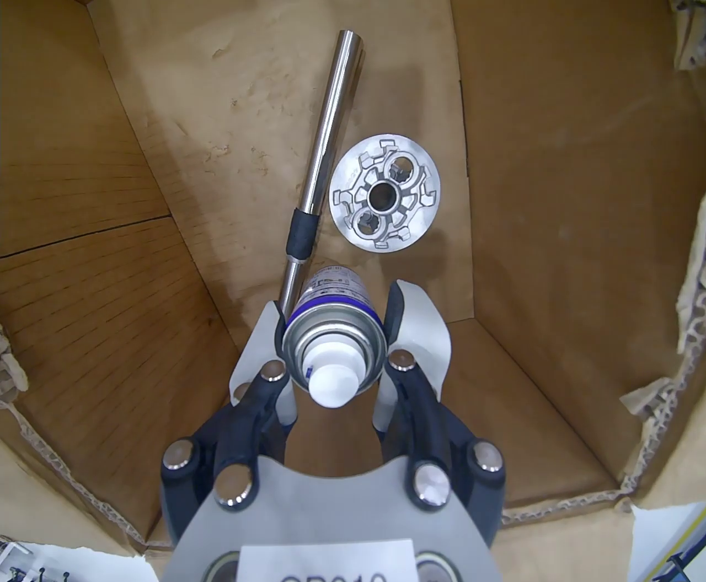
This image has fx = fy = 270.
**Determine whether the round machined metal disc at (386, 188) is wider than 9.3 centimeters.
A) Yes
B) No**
B

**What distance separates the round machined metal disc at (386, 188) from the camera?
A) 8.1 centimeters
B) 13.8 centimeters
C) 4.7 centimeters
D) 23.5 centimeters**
B

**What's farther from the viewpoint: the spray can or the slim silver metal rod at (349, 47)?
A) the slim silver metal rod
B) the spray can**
A

